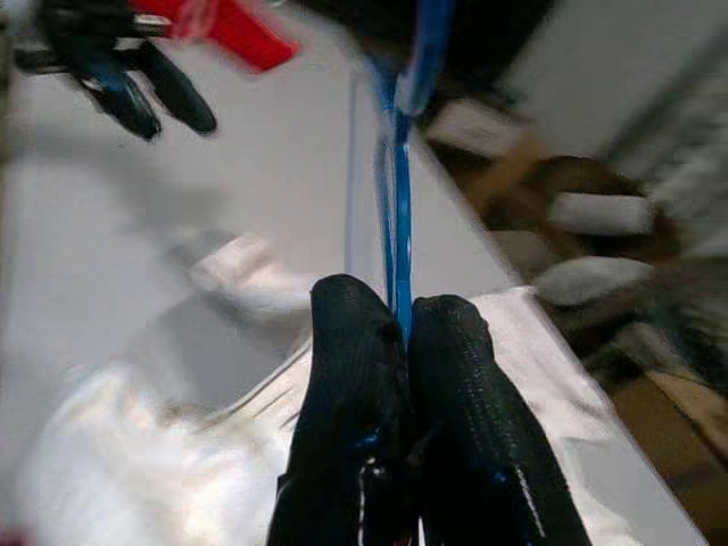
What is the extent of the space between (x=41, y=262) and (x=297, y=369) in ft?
0.830

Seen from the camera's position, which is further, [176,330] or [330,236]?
[330,236]

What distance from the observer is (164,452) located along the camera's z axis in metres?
0.259

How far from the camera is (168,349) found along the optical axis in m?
0.377

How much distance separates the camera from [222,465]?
0.256 metres

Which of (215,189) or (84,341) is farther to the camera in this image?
(215,189)

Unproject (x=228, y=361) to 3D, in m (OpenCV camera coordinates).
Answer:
(-0.115, 0.079, 0.395)

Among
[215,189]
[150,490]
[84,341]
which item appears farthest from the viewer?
[215,189]

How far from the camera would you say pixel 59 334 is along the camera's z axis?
0.344 m

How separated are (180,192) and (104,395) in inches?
11.67

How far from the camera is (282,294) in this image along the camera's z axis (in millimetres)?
412

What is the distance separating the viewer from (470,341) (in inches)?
3.00

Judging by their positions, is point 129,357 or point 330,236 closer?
point 129,357

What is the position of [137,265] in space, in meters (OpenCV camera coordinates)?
(-0.207, -0.003, 0.422)

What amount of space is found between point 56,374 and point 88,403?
0.080 metres

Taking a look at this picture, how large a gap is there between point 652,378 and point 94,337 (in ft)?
4.040

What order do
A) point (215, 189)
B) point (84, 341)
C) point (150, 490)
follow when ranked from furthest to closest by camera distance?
point (215, 189)
point (84, 341)
point (150, 490)

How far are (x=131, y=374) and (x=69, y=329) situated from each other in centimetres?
6.0

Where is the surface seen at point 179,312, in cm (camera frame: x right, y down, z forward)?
(-16.2, 3.9, 40.7)

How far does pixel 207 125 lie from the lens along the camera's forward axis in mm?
381

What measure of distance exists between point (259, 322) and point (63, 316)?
0.158 m

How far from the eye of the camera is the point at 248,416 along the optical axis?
0.272 m

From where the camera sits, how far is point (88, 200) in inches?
17.71
